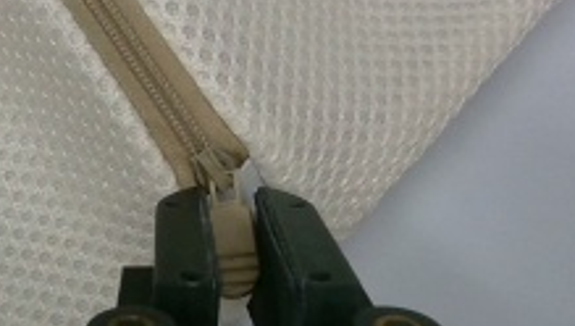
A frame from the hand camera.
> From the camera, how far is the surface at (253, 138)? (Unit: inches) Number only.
4.2
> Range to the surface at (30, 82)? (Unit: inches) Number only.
4.3
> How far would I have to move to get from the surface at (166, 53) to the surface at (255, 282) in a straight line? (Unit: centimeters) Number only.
4.4
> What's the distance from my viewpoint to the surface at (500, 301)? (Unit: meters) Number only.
0.141
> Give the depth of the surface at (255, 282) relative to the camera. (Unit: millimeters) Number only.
95
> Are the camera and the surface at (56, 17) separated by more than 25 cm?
no
